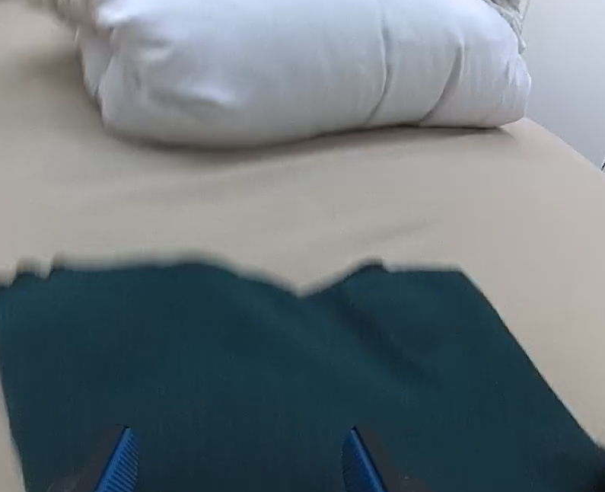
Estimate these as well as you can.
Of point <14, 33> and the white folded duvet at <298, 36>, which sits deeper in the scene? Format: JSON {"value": "point <14, 33>"}
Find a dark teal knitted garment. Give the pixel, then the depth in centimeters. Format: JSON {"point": [275, 393], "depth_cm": 19}
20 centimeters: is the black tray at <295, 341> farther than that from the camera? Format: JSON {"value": null}
